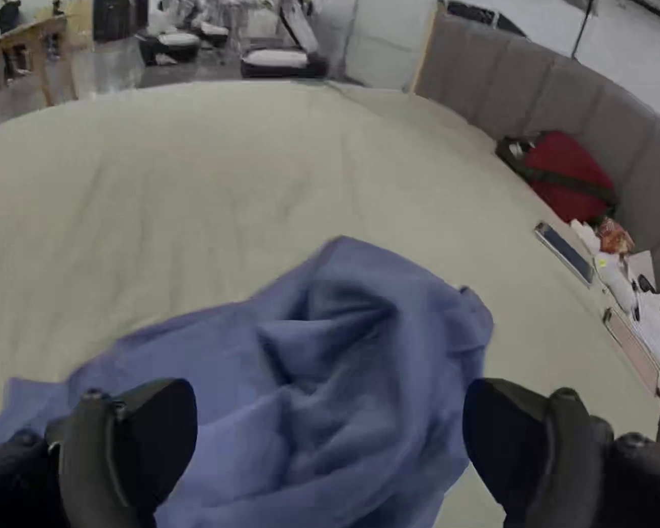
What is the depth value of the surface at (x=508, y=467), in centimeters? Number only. 5.9
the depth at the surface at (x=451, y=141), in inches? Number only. 24.2
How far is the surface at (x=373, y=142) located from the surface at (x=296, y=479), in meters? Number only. 0.510
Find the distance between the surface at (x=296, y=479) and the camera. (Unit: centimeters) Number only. 13.7
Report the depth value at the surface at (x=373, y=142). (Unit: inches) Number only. 19.5
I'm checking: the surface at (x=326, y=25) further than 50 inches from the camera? yes
